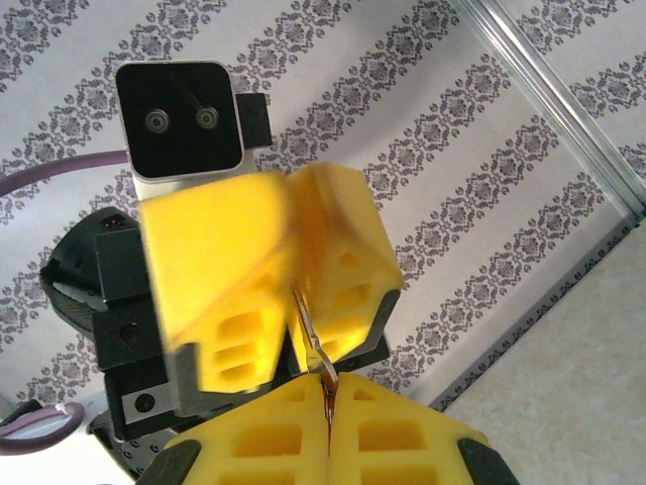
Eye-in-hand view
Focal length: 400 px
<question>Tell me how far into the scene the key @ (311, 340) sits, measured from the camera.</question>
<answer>Approximately 9.4 centimetres.</answer>
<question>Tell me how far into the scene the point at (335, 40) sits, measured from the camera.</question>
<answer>Approximately 63.9 centimetres.</answer>
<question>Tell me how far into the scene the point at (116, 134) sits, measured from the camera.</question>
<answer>Approximately 62.9 centimetres.</answer>
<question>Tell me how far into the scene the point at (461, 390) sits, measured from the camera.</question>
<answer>Approximately 72.0 centimetres.</answer>
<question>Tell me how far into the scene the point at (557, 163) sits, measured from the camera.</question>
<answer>Approximately 68.8 centimetres.</answer>
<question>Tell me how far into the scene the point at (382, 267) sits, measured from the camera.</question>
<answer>Approximately 8.8 centimetres.</answer>
